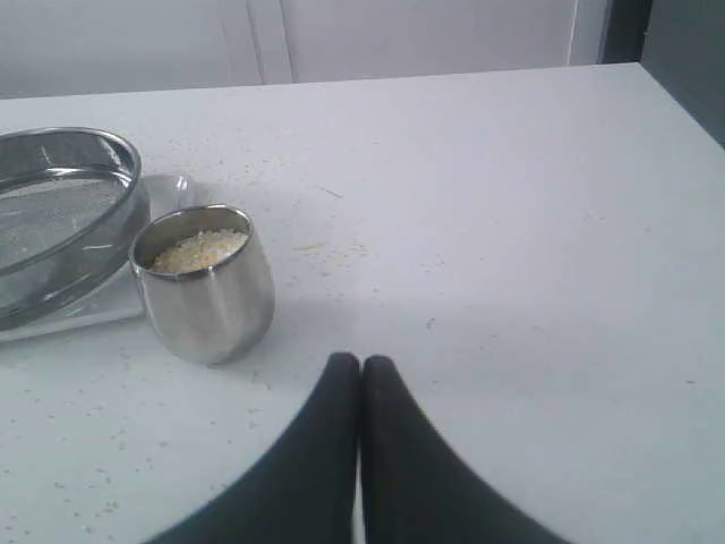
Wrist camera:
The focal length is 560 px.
Q: If this image were projected onto a thin screen and watched from behind the screen, would the sieve at pixel (64, 215) appear to the right or left of the cup at pixel (211, 289)?
A: right
Q: A laser rangefinder at the camera fires one pulse that strikes both the cup at pixel (211, 289) and the sieve at pixel (64, 215). Does the reflection off the cup at pixel (211, 289) come back earlier?
A: yes
Q: In image pixel coordinates, with x growing rightward, does the sieve at pixel (64, 215) have a larger x value than the cup at pixel (211, 289)?
A: no
Q: Suppose a depth sensor read the cup at pixel (211, 289) as exactly as far away as the sieve at pixel (64, 215), and the reading for the sieve at pixel (64, 215) was accurate. Was the reading for the cup at pixel (211, 289) too high or too low?
A: too high
